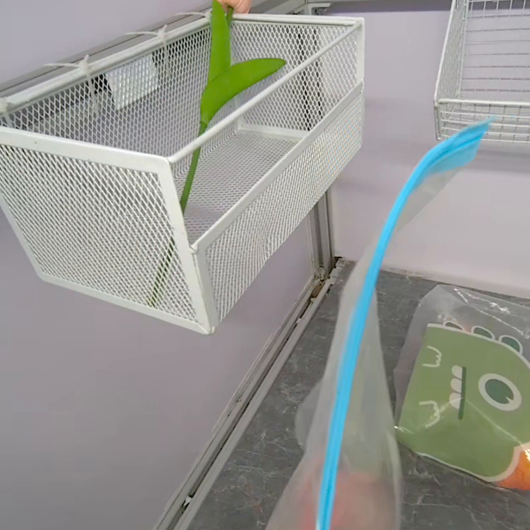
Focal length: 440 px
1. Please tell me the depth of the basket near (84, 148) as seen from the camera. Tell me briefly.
Maybe 209 millimetres.
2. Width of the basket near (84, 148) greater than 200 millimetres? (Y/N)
Y.
